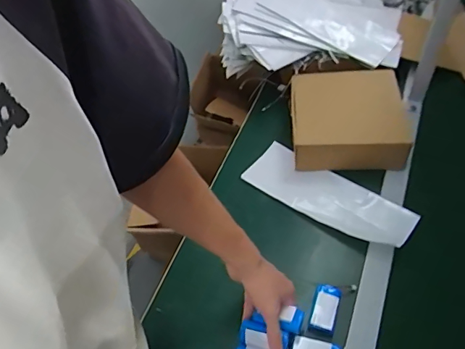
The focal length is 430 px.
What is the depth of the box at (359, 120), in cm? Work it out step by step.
Endpoints: (291, 123), (411, 123)
Physical span ≈ 22.7 cm
Span in pixels = 411 - 291 = 120 px
Distance from the camera = focal length · physical span / span in pixels = 430 · 22.7 / 120 = 81.3 cm
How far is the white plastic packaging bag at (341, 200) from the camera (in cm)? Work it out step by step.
Endpoints: (256, 160), (408, 239)
Physical span ≈ 30.1 cm
Span in pixels = √((408 - 256)² + (239 - 160)²) = 171 px
Distance from the camera = focal length · physical span / span in pixels = 430 · 30.1 / 171 = 75.7 cm
